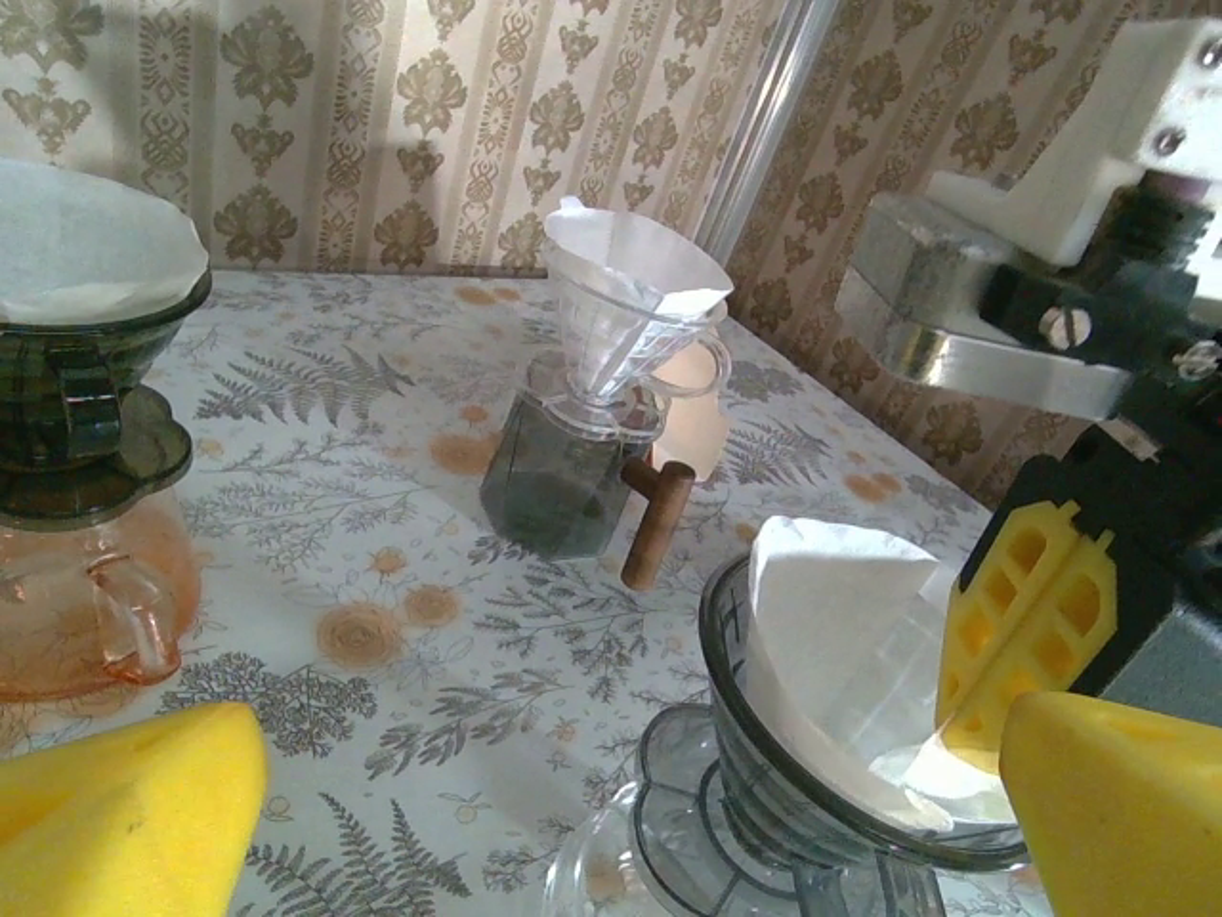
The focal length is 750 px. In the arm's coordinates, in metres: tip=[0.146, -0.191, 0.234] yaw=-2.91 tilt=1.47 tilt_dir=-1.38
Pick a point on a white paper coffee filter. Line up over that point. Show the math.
White paper coffee filter: at (96, 249)
Spot straight below the gripper: below the image
Gap right in the image ≈ -0.176 m
Gap up in the image ≈ 0.197 m
Image right, in the arm's axes = (cos(yaw), sin(yaw)) = (cos(-2.91), sin(-2.91)) = (-0.973, -0.230)
Image up, in the arm's axes = (-sin(yaw), cos(yaw)) = (0.230, -0.973)
Move = gap right · image right + gap up · image up = -0.176 · (-0.973, -0.230) + 0.197 · (0.230, -0.973) = (0.217, -0.151) m
Goal = tip + move = (0.146, -0.191) + (0.217, -0.151) = (0.363, -0.342) m
Length of the move = √(0.217² + (-0.151)²) = 0.264 m
Lined up already (within 0.02 m)? 0.264 ≥ 0.02, so no
